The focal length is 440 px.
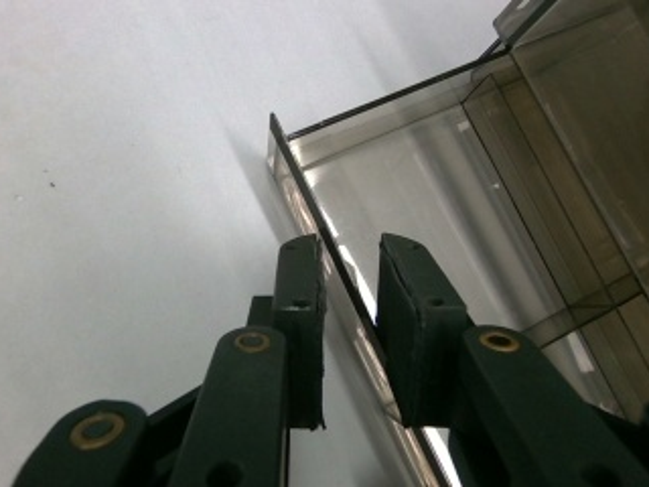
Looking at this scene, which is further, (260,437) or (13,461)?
(13,461)

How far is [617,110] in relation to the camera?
10.9cm

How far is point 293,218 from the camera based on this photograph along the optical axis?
128mm

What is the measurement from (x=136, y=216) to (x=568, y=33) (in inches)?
4.75

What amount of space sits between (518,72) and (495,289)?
0.211 feet

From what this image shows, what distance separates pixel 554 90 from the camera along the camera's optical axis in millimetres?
120

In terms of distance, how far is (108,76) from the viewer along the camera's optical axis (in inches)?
4.90

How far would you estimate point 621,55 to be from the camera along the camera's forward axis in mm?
103

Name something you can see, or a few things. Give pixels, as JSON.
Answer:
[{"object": "drawer", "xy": [307, 191]}]

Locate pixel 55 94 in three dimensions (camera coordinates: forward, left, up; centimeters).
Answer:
(12.0, 7.6, 4.2)

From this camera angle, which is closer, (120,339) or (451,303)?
(451,303)

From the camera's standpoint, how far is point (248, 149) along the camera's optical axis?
129 mm

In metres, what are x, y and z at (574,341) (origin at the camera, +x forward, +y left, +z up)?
(0.137, -0.077, -0.030)

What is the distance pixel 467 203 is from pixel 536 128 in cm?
2.9

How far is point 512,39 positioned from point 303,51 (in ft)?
0.20

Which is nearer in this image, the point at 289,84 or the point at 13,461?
the point at 13,461

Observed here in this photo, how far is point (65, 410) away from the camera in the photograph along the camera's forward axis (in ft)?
0.35

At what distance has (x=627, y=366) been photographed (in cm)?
13.2
